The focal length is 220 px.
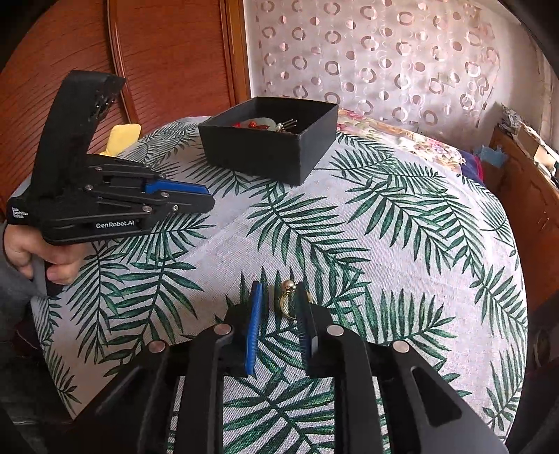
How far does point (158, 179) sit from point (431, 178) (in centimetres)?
30.6

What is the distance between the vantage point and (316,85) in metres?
1.657

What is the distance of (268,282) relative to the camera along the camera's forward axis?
0.143m

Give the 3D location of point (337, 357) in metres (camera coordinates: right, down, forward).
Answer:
(0.021, 0.044, 0.066)

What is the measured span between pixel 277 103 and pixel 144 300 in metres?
0.290

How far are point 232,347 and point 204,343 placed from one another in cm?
1.0

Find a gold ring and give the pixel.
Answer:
(285, 299)

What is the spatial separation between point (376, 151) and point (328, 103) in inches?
3.63

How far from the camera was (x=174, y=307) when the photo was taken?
13.2 cm

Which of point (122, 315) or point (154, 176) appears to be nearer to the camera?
point (122, 315)

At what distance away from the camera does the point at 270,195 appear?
0.202 metres

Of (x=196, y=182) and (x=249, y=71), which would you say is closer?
(x=196, y=182)

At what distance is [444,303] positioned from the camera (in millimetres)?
117

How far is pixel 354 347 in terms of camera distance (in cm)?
6.5

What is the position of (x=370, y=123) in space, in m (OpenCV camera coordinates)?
(0.548, -0.669, 1.073)

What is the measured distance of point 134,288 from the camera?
0.463 ft

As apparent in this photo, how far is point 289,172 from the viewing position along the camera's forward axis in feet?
0.659

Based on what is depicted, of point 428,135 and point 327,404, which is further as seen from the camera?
point 428,135
